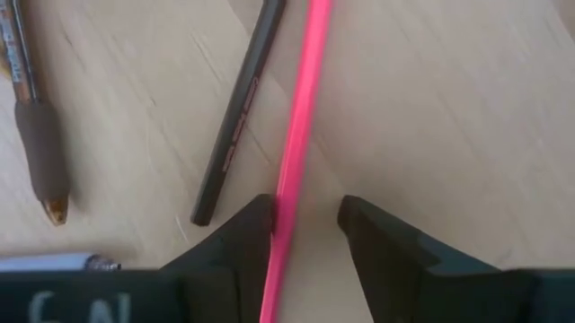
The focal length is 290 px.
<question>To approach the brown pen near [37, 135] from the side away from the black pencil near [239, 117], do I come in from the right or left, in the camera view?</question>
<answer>Left.</answer>
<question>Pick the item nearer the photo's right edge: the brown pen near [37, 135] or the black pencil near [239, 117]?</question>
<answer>The black pencil.</answer>
